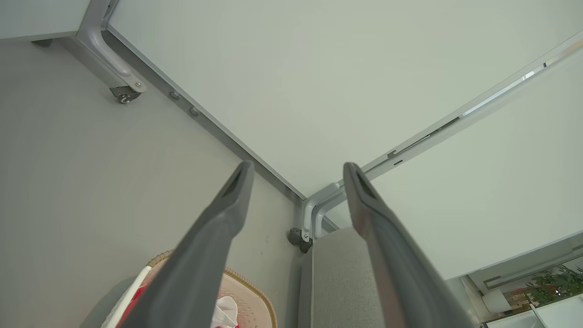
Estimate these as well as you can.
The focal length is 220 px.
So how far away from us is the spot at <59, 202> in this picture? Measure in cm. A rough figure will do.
41 centimetres.
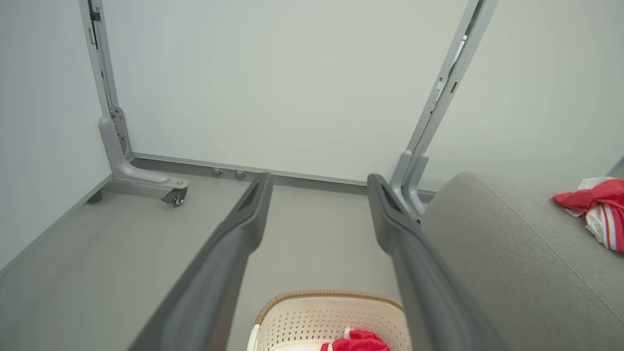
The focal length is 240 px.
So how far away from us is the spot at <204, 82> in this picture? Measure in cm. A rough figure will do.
69 centimetres.
